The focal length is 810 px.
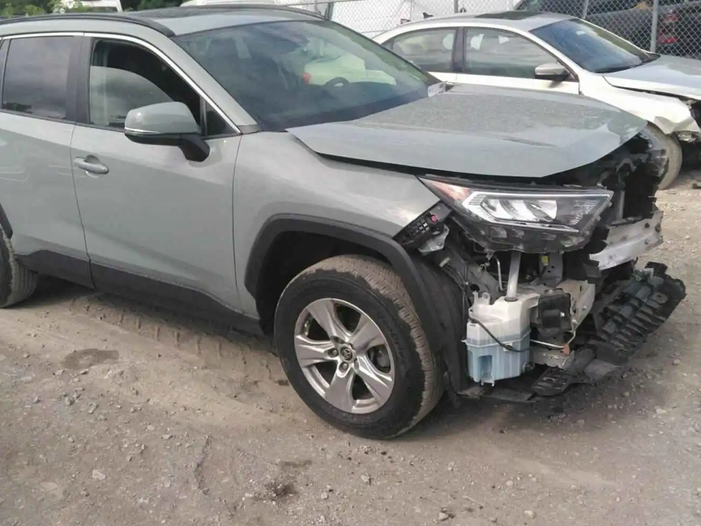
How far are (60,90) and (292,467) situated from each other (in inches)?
99.3

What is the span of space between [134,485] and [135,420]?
57cm

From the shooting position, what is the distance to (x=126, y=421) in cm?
397

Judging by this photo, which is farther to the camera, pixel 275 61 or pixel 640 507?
pixel 275 61

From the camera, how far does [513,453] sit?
360cm

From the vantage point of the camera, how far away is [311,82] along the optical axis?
415 centimetres

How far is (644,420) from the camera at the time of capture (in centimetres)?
382

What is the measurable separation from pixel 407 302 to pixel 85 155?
2051mm

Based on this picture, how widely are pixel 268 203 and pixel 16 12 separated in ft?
102

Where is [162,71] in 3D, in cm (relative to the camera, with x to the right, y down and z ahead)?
(-96, -97, 404)

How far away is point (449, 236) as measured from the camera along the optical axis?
10.8 ft

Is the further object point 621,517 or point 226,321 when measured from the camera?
point 226,321

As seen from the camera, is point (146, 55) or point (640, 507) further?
point (146, 55)

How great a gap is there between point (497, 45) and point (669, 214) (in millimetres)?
2229

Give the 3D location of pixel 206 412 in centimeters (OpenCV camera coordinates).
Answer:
(-72, 74, 403)

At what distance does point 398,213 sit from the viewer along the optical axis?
3.24 metres

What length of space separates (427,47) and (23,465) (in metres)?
5.86

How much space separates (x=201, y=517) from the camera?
10.6 ft

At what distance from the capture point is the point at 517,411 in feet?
12.9

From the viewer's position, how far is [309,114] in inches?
154

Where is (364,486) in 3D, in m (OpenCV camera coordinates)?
(0.06, 0.92, 3.40)
